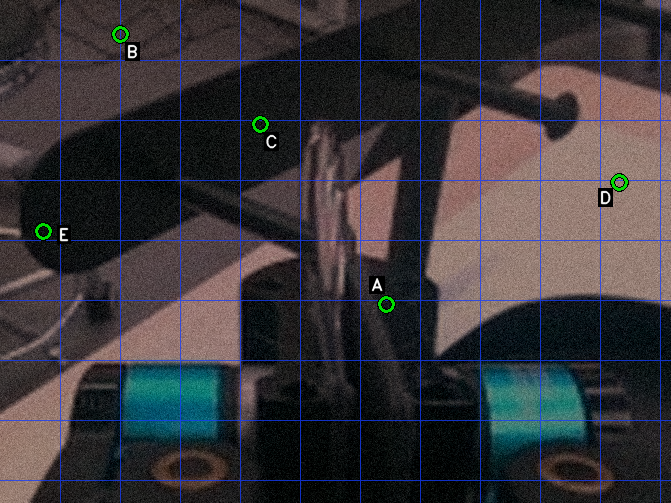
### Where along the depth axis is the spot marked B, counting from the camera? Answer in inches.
89.8in

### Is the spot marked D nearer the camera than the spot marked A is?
no

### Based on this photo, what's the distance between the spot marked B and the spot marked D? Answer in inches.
77.4in

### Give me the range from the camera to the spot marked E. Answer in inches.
5.5in

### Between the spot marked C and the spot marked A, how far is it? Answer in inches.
3.1in

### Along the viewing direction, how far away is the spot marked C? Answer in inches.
6.7in

